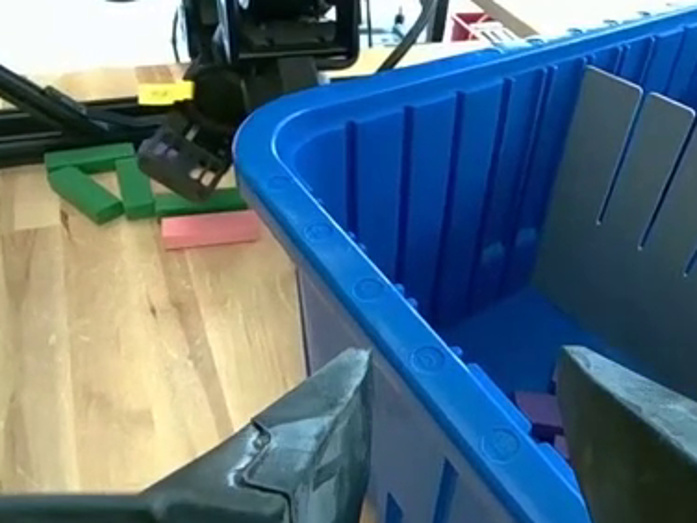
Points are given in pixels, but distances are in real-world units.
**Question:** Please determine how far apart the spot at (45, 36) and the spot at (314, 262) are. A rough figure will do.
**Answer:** 2712 mm

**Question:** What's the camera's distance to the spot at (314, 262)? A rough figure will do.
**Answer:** 200 mm

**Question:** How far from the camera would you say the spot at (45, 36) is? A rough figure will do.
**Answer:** 2483 mm

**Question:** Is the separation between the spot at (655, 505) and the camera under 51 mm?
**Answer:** no

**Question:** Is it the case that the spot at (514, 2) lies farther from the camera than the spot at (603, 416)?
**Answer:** yes

